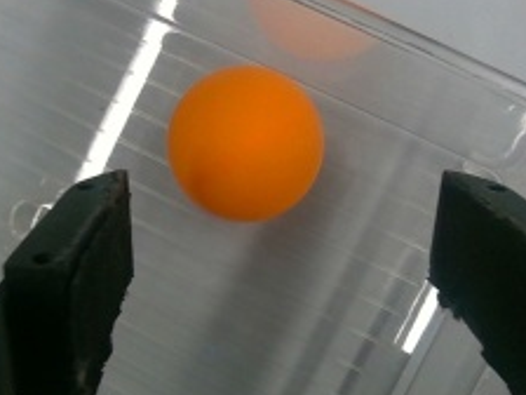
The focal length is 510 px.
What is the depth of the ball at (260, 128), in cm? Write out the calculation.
Real span: about 4.0 cm
Edge pixels: (191, 198), (302, 87)
Span in pixels = sqrt((302 - 191)^2 + (198 - 87)^2) = 157 px
Distance from the camera = focal length * real span / span in pixels = 510 * 4.0 / 157 = 13.0 cm
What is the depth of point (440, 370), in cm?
15.6
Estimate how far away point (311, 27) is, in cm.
15.7
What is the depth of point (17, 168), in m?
0.170
